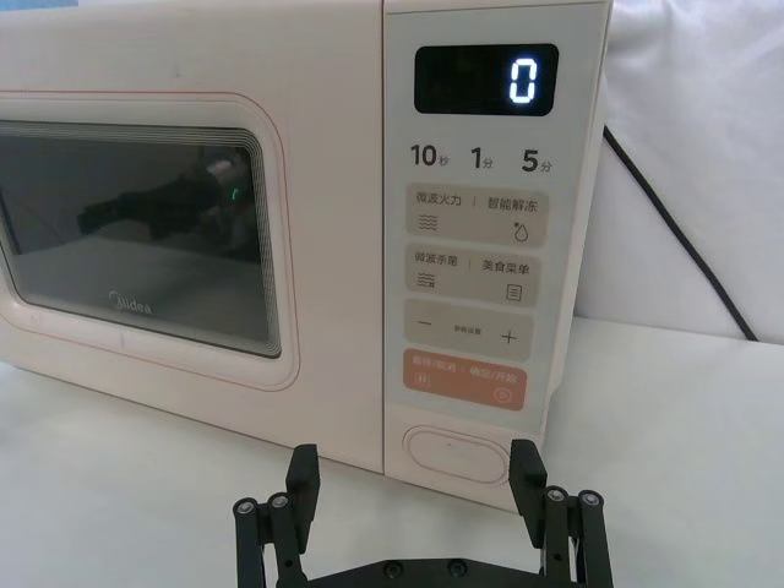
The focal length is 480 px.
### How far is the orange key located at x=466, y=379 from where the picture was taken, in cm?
The orange key located at x=466, y=379 is at a depth of 23.1 cm.

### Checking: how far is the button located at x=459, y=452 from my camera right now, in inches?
The button located at x=459, y=452 sits 9.9 in from the camera.

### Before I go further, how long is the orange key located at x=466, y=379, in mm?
At full length, the orange key located at x=466, y=379 measures close to 59 mm.

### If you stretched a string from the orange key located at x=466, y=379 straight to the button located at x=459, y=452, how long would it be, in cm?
Straight-line distance, the orange key located at x=466, y=379 to the button located at x=459, y=452: 4.6 cm.

